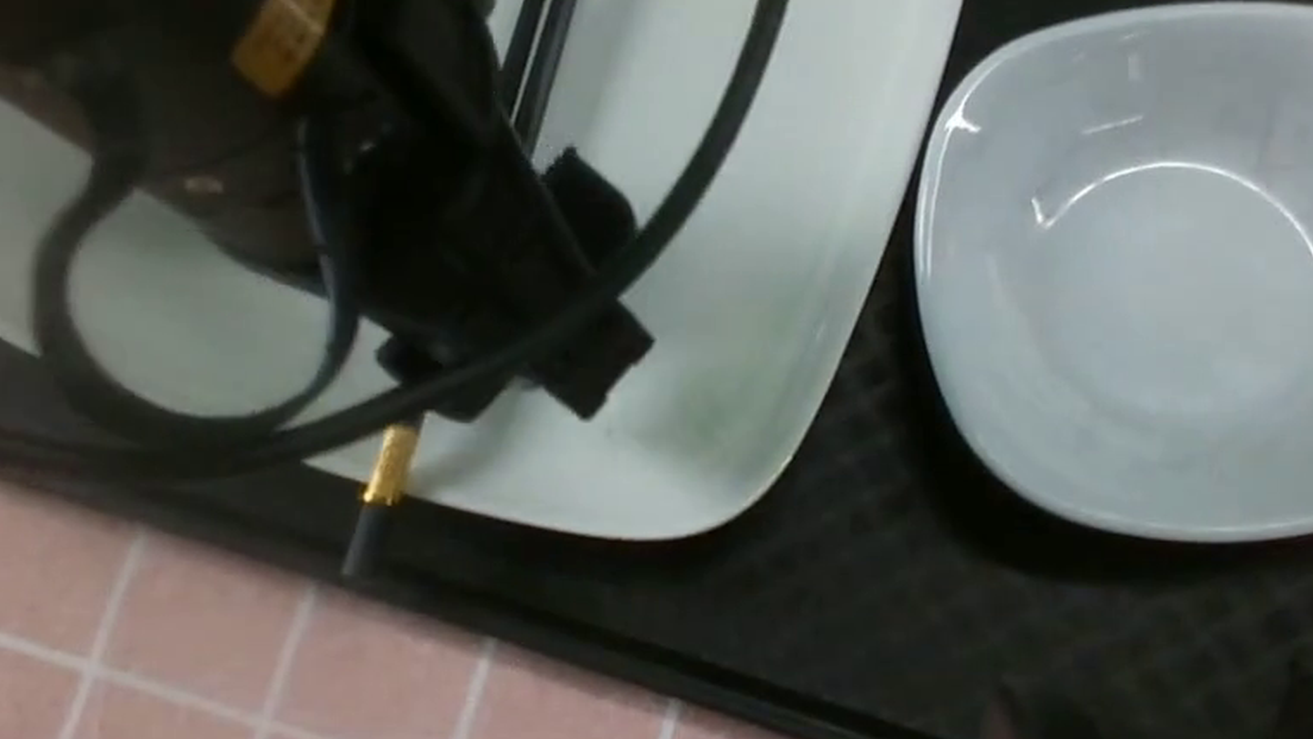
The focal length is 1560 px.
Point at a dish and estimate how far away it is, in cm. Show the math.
Location: (1215, 268)
Endpoints: (1177, 5), (1244, 541)
Span in pixels = √((1244 − 1177)² + (541 − 5)²) = 540 px
True span ≈ 12.8 cm
Depth = focal length × true span ÷ span in pixels = 1560 × 12.8 ÷ 540 = 37.0 cm
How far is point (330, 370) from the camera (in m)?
0.309
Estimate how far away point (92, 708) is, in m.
0.406
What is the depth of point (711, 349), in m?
0.396
